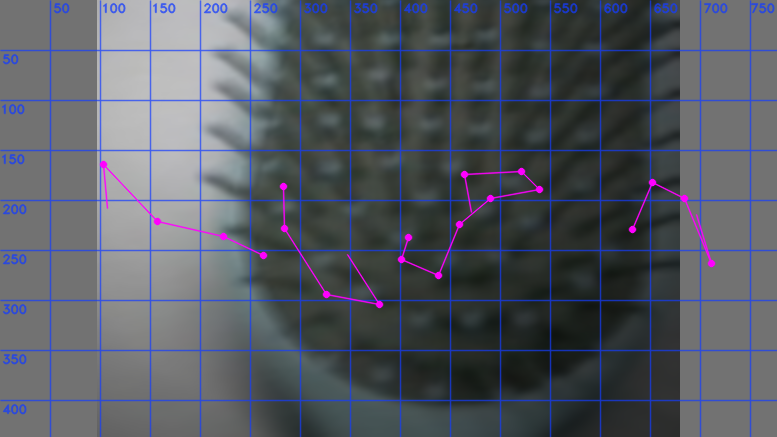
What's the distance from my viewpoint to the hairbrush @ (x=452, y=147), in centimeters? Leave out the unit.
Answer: 11.3
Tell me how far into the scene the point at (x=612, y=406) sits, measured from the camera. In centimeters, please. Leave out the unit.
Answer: 12.9
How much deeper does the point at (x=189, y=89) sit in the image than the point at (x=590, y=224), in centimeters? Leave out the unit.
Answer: 3.4
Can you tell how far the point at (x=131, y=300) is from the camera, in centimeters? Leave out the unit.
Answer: 13.7
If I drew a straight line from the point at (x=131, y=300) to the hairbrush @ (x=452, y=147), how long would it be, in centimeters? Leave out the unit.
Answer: 6.4
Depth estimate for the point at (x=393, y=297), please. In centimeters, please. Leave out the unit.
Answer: 11.4
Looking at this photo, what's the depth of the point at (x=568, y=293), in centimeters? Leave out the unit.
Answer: 11.4
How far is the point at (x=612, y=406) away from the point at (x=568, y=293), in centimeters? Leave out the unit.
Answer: 2.7
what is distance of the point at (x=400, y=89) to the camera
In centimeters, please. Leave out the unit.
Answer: 10.7
